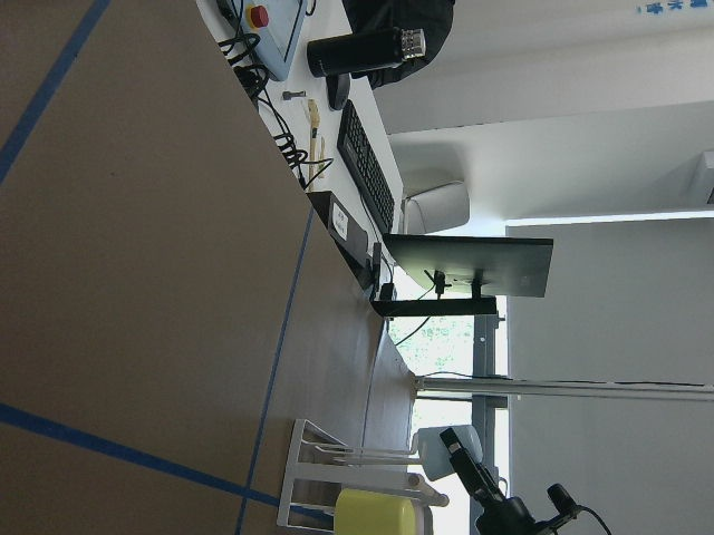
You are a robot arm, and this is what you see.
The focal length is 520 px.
| closer: point (x=366, y=397) or point (x=135, y=46) | Point (x=135, y=46) |
| point (x=471, y=245) vs point (x=233, y=399) depth delta | 41 cm |
| deeper object, point (x=682, y=162) vs point (x=128, y=223) | Point (x=682, y=162) |
| lens-to-point (x=114, y=51) distance | 40 cm |
| point (x=114, y=51) / point (x=682, y=162) distance | 248 cm |
| true distance point (x=471, y=245) to point (x=135, y=46) | 69 cm |
